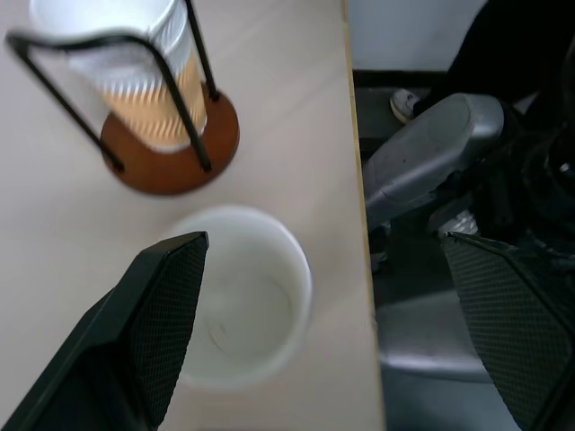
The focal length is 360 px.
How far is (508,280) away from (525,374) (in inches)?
0.73

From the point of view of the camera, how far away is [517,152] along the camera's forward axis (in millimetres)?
339

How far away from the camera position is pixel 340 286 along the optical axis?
0.778 feet

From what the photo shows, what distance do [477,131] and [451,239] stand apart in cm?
35.5

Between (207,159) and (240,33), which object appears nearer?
(207,159)

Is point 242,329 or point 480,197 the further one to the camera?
point 480,197

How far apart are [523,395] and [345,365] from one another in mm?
162

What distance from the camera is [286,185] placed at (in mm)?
264

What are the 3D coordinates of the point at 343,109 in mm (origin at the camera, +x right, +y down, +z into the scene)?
(45, -87, 286)

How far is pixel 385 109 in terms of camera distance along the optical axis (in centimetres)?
112.7

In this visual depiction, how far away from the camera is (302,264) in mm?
162

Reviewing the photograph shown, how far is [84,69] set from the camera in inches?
6.83

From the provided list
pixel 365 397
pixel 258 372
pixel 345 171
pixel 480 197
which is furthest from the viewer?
pixel 480 197

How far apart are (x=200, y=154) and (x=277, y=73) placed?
11.4cm

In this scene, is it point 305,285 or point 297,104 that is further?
point 297,104

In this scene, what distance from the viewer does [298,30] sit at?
31.9cm

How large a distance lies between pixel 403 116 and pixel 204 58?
3.169ft

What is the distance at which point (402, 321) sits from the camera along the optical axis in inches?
15.43

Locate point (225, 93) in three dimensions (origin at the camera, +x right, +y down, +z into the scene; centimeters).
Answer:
(-5.1, -10.3, 29.5)

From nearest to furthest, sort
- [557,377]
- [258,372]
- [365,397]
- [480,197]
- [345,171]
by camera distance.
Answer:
[557,377] → [258,372] → [365,397] → [345,171] → [480,197]

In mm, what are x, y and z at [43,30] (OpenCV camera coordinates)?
(-114, -88, 164)

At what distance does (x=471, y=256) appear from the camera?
0.09m

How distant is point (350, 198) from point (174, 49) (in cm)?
14.9
